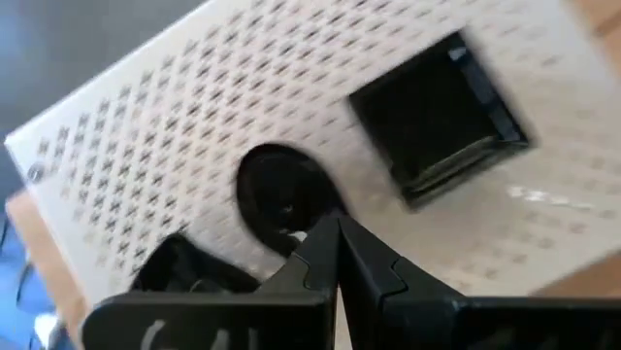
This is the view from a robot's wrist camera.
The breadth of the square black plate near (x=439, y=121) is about 6.0 cm.
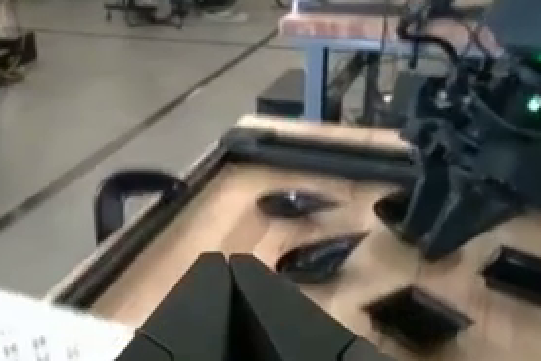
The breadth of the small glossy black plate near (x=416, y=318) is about 5.9 cm.
